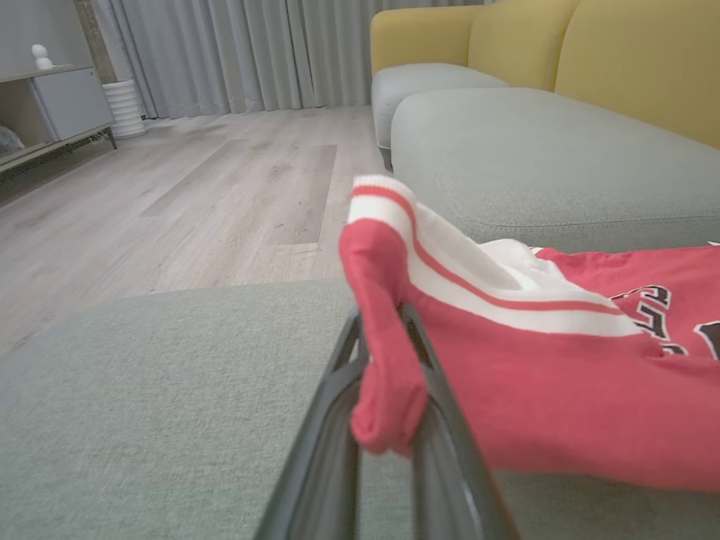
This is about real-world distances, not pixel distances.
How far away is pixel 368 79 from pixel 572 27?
7.411 feet

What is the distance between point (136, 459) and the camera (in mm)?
179

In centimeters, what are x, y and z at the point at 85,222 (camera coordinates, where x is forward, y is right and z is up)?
(143.6, -104.7, 18.1)

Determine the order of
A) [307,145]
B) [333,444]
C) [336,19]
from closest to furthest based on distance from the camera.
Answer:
[333,444], [307,145], [336,19]

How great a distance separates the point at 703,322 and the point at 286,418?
0.801 ft

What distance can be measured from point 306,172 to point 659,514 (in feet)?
5.801

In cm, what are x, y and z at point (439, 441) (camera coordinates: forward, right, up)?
(6.3, 1.4, -3.0)

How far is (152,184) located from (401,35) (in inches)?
67.83

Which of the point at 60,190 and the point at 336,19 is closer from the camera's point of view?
the point at 60,190

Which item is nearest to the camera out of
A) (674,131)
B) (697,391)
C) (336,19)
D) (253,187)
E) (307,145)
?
(697,391)

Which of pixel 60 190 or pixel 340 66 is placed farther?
pixel 340 66

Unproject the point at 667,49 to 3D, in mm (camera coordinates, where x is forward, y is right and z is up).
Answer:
(793, 707, 511)

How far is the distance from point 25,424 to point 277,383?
14.9 centimetres

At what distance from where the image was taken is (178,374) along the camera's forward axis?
22.9 cm

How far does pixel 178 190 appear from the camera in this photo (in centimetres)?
167.7

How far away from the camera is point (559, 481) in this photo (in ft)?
0.466

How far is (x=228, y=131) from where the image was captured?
2.639 meters

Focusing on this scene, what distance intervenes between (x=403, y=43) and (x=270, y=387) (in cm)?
262.7

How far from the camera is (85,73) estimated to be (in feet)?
7.099

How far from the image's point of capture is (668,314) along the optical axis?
0.204 metres

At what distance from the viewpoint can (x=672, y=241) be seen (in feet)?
1.432

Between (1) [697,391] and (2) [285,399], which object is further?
(2) [285,399]

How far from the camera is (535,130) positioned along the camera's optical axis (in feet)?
2.293
